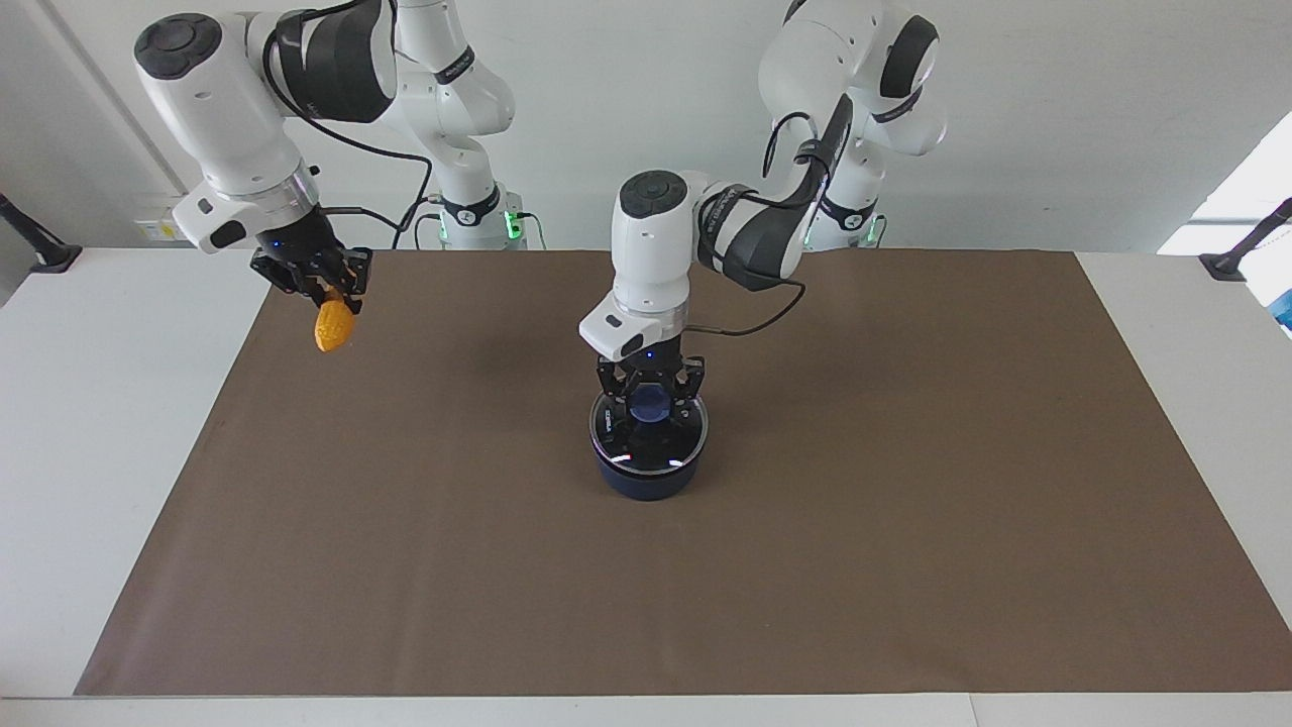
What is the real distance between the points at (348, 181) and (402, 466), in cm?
125.5
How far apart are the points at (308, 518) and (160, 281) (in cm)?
63.3
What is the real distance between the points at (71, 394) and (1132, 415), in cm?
175.8
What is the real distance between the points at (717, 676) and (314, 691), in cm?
50.6
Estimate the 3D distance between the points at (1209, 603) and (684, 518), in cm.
73.2
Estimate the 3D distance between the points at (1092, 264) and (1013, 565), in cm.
71.3
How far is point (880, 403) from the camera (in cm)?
103.4
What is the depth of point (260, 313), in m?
1.13
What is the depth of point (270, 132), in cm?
56.2
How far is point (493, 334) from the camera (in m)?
1.11
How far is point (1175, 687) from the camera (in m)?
0.79
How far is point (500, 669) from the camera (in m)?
0.79
